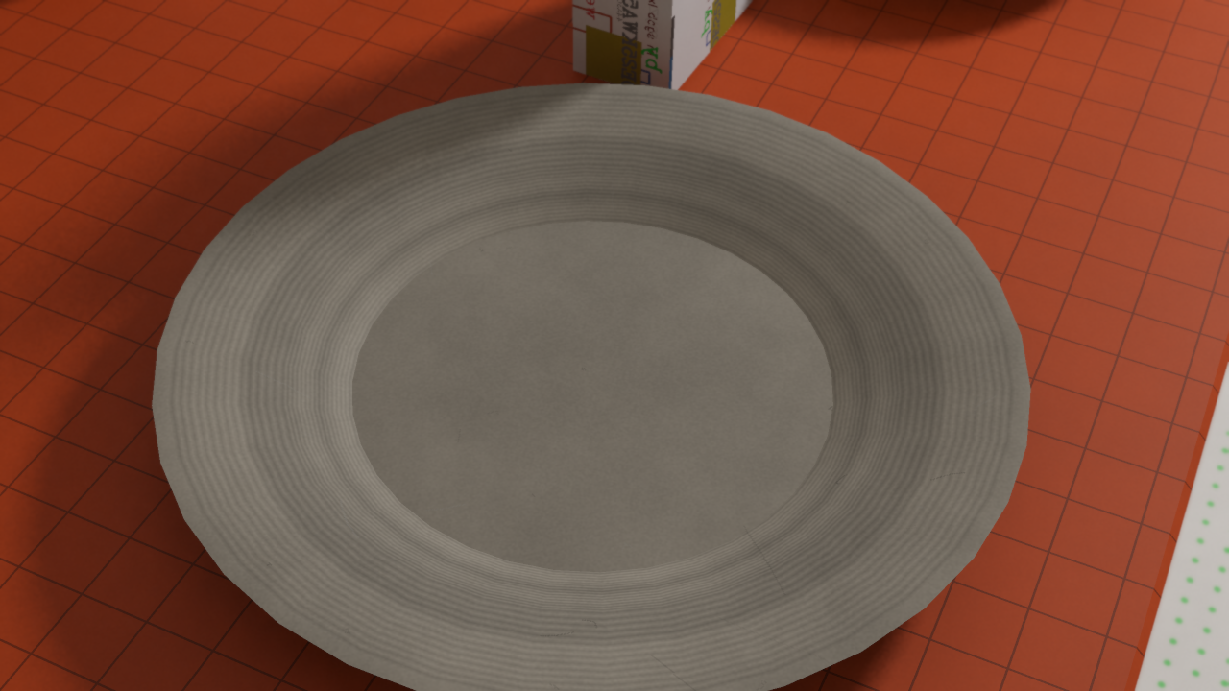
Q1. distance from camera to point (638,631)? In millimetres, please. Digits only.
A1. 305

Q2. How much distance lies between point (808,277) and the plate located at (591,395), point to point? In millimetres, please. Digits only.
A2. 61

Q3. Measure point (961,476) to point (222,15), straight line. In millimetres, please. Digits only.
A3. 253

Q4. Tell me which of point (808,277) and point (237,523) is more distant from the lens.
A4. point (808,277)

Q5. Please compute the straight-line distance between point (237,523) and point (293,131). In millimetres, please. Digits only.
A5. 141

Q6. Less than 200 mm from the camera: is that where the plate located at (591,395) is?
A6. no

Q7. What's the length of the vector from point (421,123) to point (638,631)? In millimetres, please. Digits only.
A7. 156

